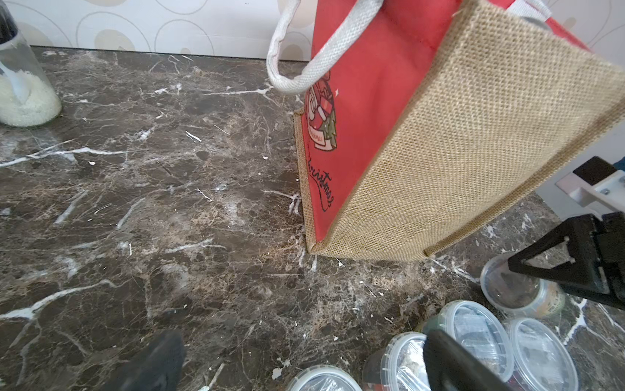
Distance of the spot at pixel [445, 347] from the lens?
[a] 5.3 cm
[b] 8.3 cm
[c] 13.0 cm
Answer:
[b]
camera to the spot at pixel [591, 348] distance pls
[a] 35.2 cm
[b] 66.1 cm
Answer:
[a]
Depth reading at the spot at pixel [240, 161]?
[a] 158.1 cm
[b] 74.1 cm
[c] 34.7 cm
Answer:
[c]
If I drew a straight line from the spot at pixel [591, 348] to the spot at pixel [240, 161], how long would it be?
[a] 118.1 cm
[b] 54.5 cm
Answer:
[b]
